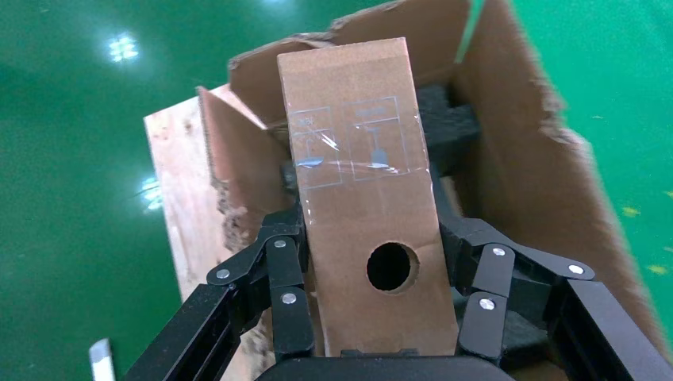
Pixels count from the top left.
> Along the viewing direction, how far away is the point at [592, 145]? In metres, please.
0.461
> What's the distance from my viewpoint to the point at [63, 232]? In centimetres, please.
55.4
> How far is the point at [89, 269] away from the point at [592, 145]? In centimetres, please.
76.4
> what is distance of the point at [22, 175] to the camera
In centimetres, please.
57.5
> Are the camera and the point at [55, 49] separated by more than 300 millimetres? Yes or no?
yes
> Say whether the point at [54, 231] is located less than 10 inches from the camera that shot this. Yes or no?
no
